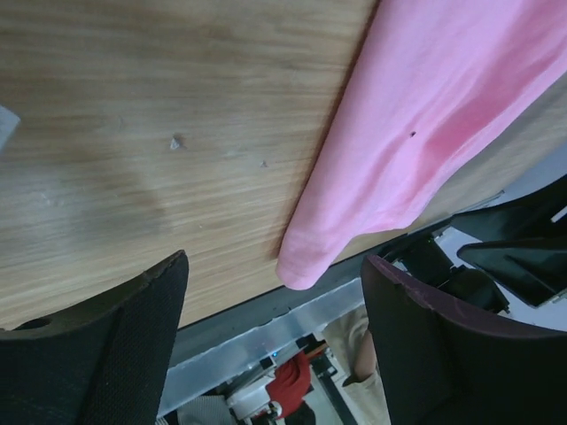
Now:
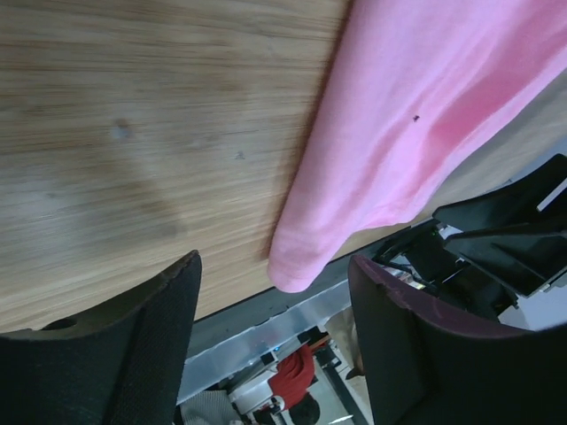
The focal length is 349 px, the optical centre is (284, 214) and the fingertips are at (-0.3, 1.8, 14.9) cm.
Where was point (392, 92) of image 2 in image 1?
[392, 113]
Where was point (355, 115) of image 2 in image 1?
[362, 131]
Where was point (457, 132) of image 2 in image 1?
[449, 146]
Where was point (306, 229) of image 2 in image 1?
[314, 230]
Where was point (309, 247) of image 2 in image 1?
[317, 247]
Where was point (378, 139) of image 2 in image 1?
[380, 151]
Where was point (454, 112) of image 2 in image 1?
[446, 129]
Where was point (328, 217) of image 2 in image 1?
[335, 219]
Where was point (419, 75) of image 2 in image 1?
[415, 99]
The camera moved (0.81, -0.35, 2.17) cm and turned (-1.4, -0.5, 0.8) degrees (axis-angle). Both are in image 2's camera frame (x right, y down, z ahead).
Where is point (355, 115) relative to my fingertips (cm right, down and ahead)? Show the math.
In image 1: (362, 131)
Lens distortion: small
Without the rotation = (362, 131) rotated by (1.4, 0.5, -0.8) degrees = (364, 121)
Disparity in x = 364 - 355 = 9 px, too small to triangulate
Estimated depth ≈ 13.0 cm
Right of the camera = (x - centre x) · depth / focal length = (355 - 284) · 13.0 / 349 = 2.6 cm
Down from the camera = (y - centre y) · depth / focal length = (115 - 214) · 13.0 / 349 = -3.7 cm
Offset = (right, down, depth) - fingertips = (2.6, -3.7, 13.0) - (-0.3, 1.8, 14.9) = (2.9, -5.5, -1.9) cm
Between the fingers? no
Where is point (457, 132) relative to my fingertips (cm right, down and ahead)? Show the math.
In image 1: (449, 146)
Lens distortion: small
Without the rotation = (449, 146) rotated by (1.4, 0.5, -0.8) degrees = (453, 134)
Disparity in x = 453 - 457 = -4 px, too small to triangulate
Estimated depth ≈ 18.8 cm
Right of the camera = (x - centre x) · depth / focal length = (457 - 284) · 18.8 / 349 = 9.3 cm
Down from the camera = (y - centre y) · depth / focal length = (132 - 214) · 18.8 / 349 = -4.4 cm
Offset = (right, down, depth) - fingertips = (9.3, -4.4, 18.8) - (-0.3, 1.8, 14.9) = (9.6, -6.2, 3.9) cm
Between the fingers? no
